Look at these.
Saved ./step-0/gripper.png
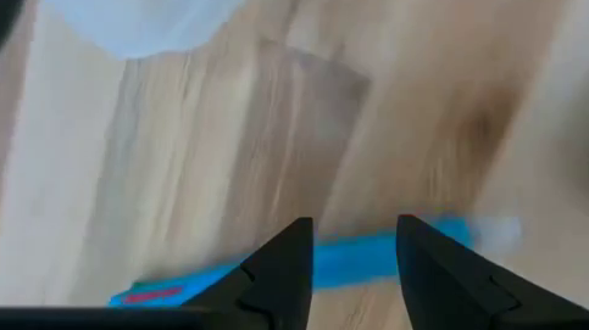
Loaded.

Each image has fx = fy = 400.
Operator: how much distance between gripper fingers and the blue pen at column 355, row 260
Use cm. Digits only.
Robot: 3.0
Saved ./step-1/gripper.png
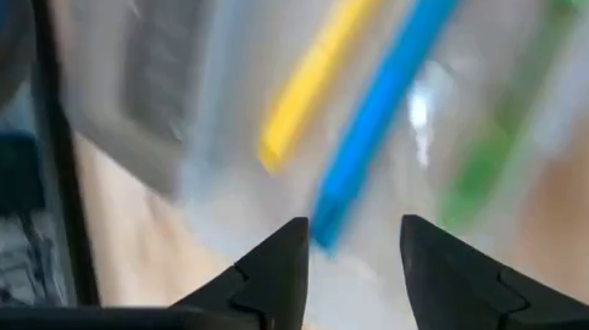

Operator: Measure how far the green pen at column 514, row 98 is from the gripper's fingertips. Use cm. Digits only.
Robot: 7.6
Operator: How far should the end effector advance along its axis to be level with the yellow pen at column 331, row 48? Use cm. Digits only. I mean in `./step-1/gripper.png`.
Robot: 7.1
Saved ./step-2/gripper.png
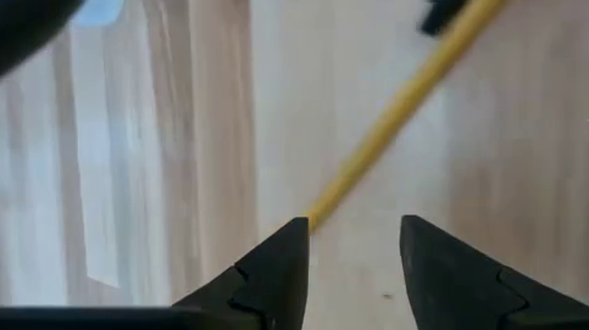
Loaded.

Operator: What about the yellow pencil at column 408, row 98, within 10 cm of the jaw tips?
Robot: Yes.
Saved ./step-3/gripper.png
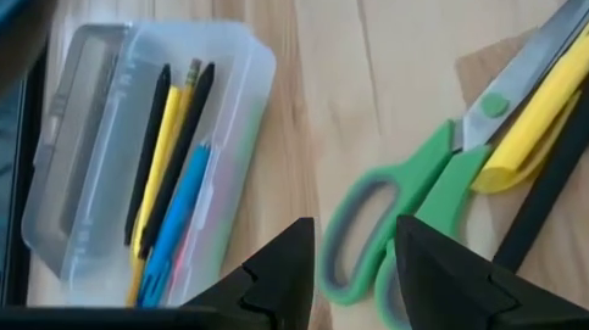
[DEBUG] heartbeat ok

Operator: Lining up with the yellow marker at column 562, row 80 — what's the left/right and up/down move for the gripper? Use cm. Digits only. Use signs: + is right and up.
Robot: (+8.2, +3.6)
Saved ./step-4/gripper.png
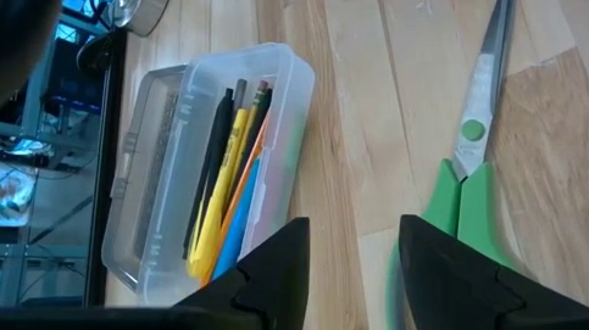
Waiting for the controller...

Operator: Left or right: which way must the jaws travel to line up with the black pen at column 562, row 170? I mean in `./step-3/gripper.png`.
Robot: right
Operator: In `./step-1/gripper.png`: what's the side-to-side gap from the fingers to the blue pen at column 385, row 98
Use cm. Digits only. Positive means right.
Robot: +1.5
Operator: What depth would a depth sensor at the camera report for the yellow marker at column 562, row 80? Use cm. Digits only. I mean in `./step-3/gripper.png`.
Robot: 15.0
